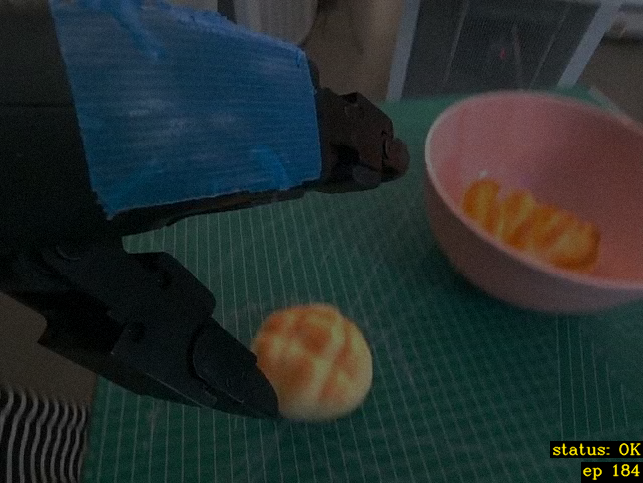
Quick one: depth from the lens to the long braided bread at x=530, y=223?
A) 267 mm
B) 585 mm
A) 267 mm

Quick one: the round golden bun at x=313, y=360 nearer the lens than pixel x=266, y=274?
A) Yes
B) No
A) Yes

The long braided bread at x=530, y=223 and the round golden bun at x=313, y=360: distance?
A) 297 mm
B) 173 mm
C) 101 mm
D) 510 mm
B) 173 mm

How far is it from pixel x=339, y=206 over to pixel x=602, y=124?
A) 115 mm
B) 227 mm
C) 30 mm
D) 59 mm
B) 227 mm

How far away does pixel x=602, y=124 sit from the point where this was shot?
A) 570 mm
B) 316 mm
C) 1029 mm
B) 316 mm

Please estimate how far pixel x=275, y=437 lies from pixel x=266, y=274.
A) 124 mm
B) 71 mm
A) 124 mm

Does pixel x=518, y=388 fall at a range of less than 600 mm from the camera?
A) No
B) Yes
B) Yes

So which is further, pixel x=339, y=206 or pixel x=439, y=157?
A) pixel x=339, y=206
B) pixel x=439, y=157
A) pixel x=339, y=206

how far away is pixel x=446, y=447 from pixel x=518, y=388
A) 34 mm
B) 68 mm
B) 68 mm

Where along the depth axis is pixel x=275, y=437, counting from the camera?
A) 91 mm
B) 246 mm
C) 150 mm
B) 246 mm

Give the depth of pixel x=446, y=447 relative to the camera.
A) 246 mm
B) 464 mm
A) 246 mm

